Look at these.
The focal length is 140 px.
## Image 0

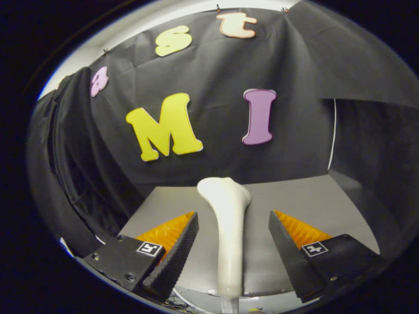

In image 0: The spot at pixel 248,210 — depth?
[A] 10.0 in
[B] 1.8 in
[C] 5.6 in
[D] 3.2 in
[A]
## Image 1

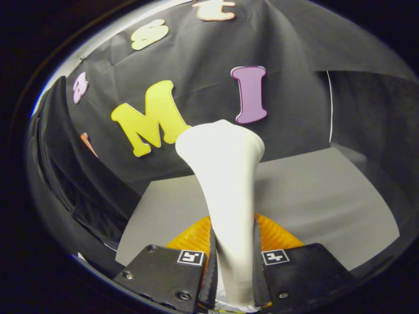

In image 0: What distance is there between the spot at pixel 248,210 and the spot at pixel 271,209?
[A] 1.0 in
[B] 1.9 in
[B]
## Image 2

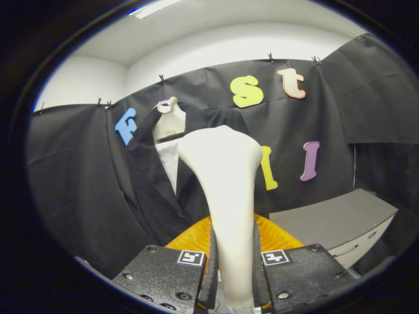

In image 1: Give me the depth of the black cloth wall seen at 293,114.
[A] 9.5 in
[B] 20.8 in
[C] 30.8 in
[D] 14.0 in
[B]
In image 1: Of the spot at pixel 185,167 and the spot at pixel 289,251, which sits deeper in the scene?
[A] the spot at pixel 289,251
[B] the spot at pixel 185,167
[B]
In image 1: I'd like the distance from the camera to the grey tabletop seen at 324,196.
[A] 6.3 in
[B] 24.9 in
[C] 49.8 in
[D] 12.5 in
[A]
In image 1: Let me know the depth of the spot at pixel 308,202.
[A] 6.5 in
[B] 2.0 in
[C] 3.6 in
[A]
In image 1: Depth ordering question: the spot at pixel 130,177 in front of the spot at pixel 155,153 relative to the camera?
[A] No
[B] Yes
[A]
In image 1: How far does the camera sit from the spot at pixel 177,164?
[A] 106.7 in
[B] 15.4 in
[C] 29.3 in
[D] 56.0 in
[C]
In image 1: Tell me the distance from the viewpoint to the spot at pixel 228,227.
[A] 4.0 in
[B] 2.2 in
[A]
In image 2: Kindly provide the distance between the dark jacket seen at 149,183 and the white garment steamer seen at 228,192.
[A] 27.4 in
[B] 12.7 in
[B]
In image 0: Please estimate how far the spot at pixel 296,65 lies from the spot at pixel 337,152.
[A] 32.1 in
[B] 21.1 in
[B]
